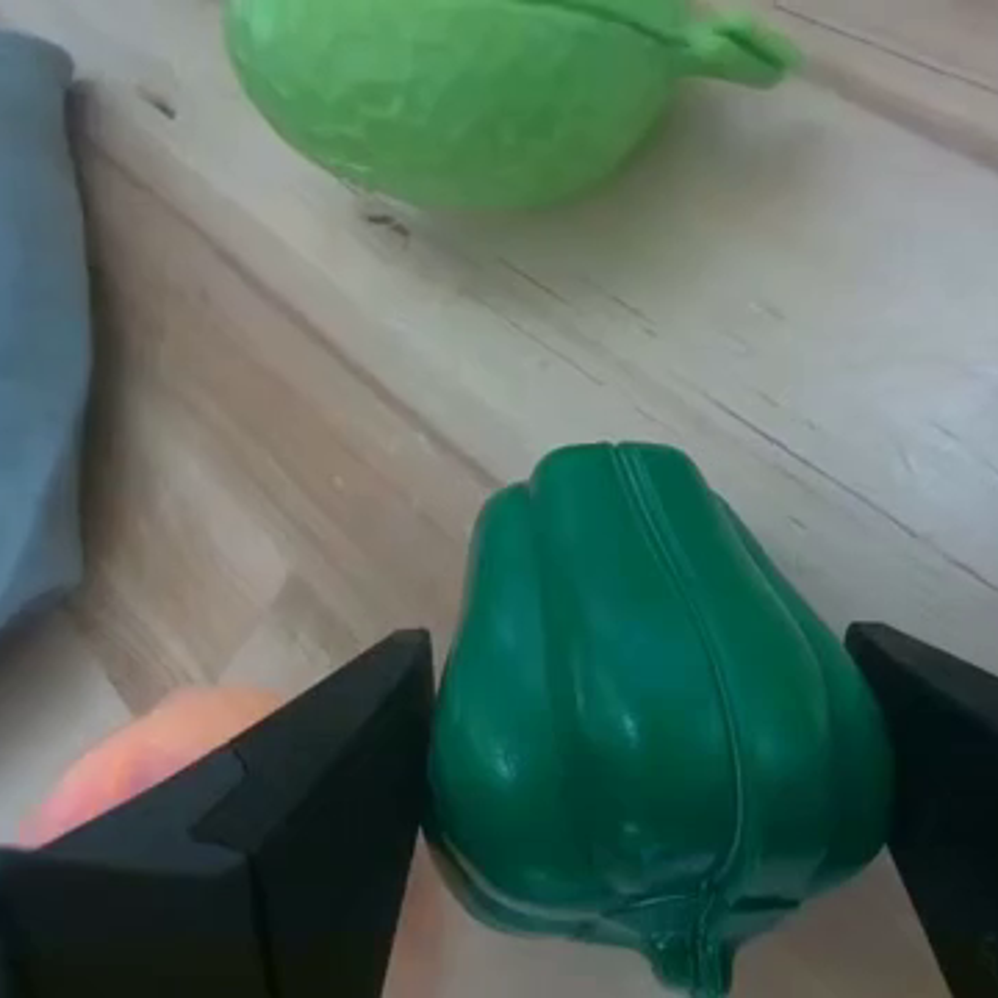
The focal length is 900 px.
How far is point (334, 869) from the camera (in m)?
0.073
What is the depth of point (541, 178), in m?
0.127
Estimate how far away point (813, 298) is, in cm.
12.9
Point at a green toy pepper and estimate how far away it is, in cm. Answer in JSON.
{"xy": [658, 763], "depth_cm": 7.8}
